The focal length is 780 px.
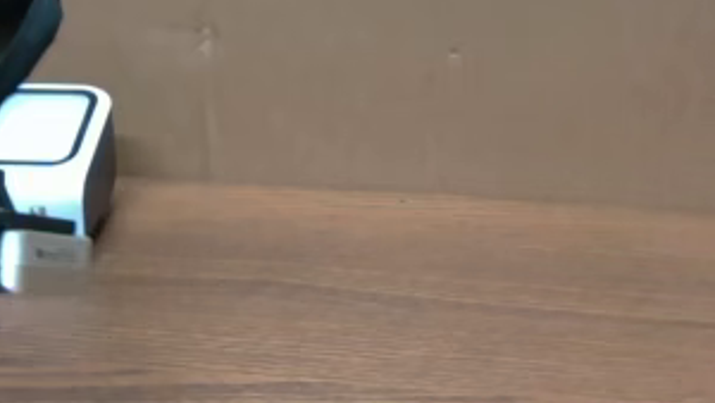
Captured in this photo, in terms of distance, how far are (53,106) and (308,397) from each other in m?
0.292

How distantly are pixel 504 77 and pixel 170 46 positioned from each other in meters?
0.260

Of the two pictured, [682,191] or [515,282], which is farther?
[682,191]

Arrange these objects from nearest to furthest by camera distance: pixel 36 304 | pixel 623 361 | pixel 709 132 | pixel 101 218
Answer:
pixel 623 361, pixel 36 304, pixel 101 218, pixel 709 132

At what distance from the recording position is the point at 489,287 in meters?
0.502

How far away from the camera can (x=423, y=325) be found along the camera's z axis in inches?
18.08

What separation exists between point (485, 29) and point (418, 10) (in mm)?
52

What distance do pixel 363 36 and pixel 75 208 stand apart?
244 mm

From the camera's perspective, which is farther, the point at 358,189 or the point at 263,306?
the point at 358,189

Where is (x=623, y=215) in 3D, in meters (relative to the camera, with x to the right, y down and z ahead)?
(0.211, 0.012, 0.609)

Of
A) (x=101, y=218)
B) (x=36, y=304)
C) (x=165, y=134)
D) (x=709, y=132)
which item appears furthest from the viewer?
(x=165, y=134)

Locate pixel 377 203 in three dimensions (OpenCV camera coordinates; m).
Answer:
(0.016, 0.002, 0.616)

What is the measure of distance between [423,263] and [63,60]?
0.334m

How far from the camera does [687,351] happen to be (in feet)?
1.445

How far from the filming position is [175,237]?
55.5 cm

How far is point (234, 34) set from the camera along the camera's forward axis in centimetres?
60.0

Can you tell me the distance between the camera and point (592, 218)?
1.978ft

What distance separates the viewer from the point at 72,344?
43.3 centimetres

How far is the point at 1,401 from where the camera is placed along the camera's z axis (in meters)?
0.387

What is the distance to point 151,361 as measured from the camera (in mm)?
421

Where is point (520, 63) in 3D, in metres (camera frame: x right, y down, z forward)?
(0.124, -0.104, 0.585)

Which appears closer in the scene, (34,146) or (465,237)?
(34,146)

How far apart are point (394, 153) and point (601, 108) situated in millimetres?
165
